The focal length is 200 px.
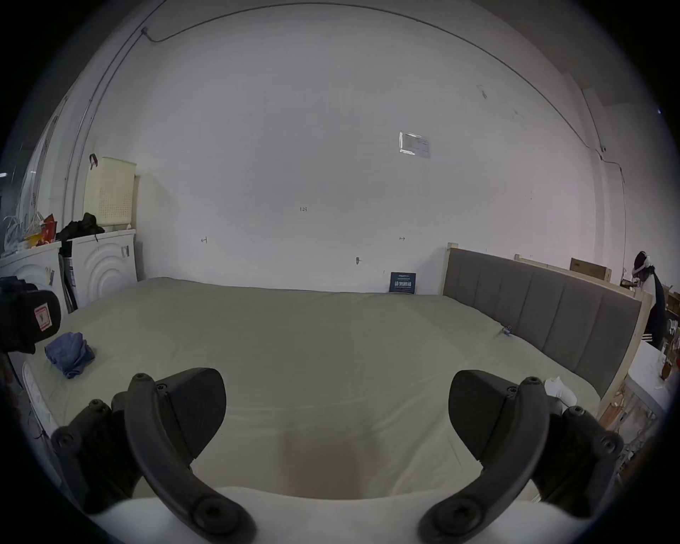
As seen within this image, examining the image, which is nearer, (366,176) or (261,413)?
(261,413)

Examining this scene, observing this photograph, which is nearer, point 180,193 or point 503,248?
point 180,193

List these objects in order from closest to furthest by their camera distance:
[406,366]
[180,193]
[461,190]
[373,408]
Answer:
[373,408], [406,366], [180,193], [461,190]

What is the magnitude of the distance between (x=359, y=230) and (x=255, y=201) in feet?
2.089

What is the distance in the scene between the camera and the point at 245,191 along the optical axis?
1.047 meters

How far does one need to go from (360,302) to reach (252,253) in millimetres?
691

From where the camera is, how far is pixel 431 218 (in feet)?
3.907

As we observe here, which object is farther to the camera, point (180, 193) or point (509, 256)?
point (509, 256)

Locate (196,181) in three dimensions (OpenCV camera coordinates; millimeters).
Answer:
(-921, -586, 991)

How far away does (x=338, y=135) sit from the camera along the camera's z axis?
103.3 cm

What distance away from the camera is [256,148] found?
3.274 feet

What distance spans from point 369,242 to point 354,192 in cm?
31.2

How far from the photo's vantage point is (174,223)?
1.027 metres

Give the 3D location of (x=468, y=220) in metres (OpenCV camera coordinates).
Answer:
(0.915, -0.372, 1.222)

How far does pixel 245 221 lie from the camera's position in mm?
1084

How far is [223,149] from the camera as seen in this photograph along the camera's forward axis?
972 millimetres

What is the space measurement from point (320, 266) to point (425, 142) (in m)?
1.084

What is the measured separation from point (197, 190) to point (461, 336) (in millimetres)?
1590

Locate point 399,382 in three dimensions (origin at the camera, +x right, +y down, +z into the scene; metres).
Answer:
(0.145, 0.269, 0.433)

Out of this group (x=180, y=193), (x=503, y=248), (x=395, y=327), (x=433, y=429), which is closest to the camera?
(x=433, y=429)

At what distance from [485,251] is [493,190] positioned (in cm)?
50.2

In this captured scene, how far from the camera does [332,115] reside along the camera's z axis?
0.999m

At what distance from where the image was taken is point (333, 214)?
1129 millimetres
